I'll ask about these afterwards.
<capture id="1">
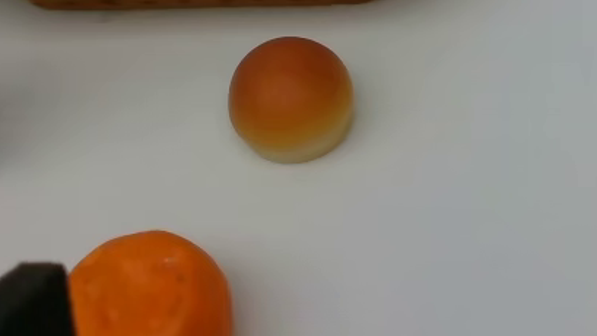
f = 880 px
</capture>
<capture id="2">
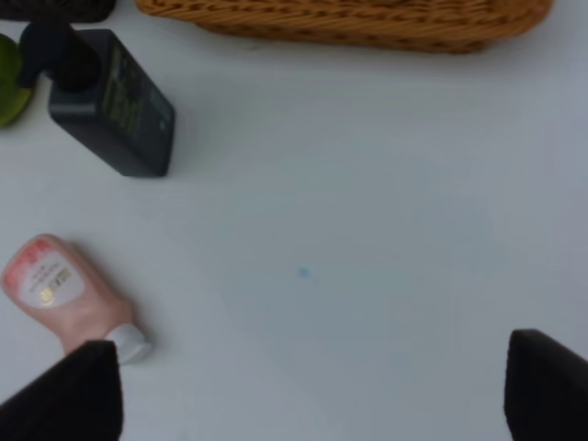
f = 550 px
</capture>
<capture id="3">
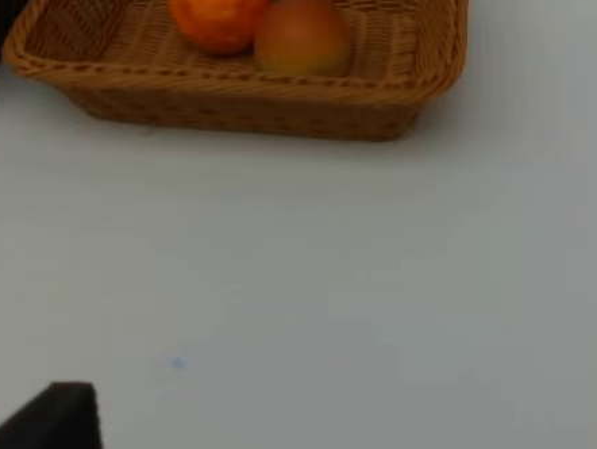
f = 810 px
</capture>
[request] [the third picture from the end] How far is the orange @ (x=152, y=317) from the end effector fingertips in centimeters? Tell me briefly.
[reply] Measured from the fingertips, the orange @ (x=152, y=317) is 26.8 centimetres away.
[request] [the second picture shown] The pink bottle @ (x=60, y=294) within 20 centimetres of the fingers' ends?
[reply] no
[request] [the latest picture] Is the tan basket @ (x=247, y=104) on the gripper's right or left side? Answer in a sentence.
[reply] With the gripper as reference, the tan basket @ (x=247, y=104) sits to the left.
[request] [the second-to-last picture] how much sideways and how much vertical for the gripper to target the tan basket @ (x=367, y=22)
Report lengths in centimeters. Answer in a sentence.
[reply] Lining up the fingers on the tan basket @ (x=367, y=22) means moving them 4.6 centimetres to the right and 5.6 centimetres up.
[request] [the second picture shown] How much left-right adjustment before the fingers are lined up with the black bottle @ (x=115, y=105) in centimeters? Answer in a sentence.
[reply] The arm's lateral step to align the jaws with the black bottle @ (x=115, y=105) is 11.7 centimetres to the left.
